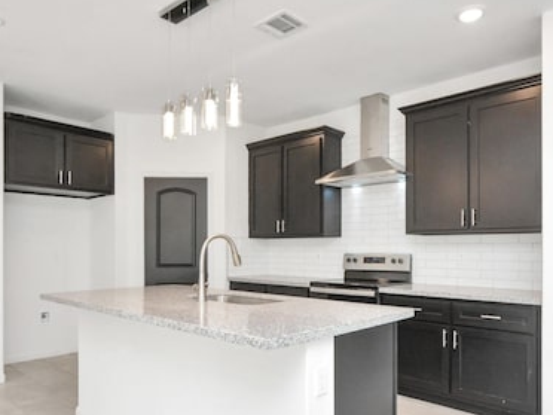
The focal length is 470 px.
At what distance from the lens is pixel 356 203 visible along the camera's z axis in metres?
4.85

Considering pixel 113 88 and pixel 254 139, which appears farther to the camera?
pixel 254 139

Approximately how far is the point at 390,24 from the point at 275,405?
249 cm

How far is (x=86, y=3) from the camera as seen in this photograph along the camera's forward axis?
9.59 feet

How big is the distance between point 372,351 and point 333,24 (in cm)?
212

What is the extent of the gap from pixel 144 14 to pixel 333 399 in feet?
8.33

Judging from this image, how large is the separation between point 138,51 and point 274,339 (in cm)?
282

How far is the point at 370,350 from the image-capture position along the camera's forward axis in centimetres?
226

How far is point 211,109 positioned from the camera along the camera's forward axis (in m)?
2.48

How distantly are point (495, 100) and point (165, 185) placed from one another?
3483 millimetres

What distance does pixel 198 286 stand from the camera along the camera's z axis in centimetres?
300

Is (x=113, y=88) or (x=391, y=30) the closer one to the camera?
(x=391, y=30)

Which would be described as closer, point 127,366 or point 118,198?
point 127,366

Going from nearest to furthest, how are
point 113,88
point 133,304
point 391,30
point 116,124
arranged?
point 133,304
point 391,30
point 113,88
point 116,124

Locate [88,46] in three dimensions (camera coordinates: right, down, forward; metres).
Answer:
(-1.36, -1.16, 3.55)

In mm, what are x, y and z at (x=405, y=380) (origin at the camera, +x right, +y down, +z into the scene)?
(1032, 1385, 3619)

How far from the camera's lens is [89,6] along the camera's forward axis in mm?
2960

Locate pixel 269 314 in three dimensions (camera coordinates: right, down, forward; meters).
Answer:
(-0.03, 0.49, 2.11)

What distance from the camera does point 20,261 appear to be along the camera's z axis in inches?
203

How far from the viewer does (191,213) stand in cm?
540

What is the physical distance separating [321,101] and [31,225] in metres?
3.43

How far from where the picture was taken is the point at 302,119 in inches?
218

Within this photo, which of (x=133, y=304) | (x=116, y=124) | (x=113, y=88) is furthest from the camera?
(x=116, y=124)
